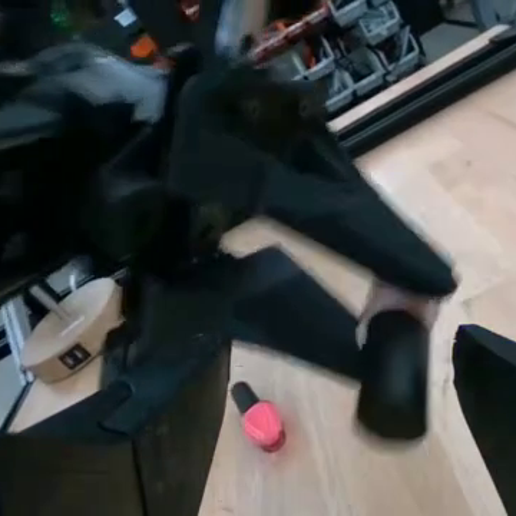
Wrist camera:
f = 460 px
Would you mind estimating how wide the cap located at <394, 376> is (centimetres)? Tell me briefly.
The real width of the cap located at <394, 376> is roughly 1.5 centimetres.

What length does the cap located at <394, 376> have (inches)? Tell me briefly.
From one end to the other, the cap located at <394, 376> is roughly 1.2 inches.

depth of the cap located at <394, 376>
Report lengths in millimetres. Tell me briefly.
From the lens, the cap located at <394, 376> is about 98 millimetres away.

